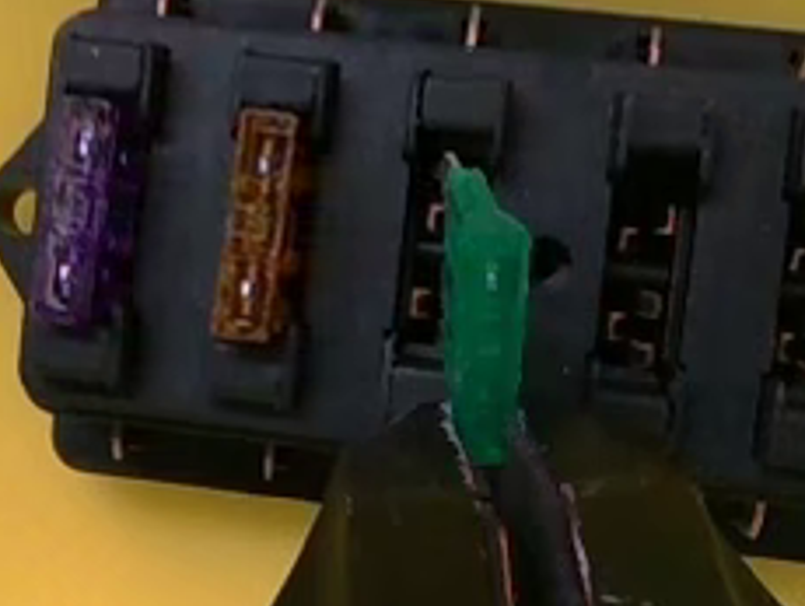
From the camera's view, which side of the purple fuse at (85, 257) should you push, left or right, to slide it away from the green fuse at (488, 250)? Right
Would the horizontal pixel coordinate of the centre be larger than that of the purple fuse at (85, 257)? Yes
